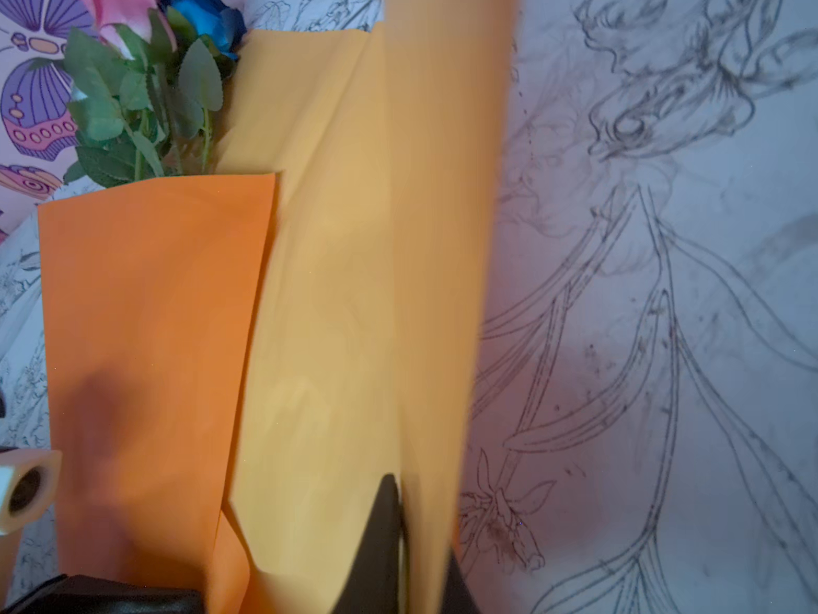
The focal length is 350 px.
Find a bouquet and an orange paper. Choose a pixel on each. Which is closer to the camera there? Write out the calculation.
Bouquet: at (150, 74), depth ≈ 27.6 cm
Orange paper: at (153, 249), depth ≈ 24.4 cm
Depths: 24.4 < 27.6
Answer: orange paper
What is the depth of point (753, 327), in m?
0.11
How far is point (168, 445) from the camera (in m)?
0.22
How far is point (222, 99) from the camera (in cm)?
30.0
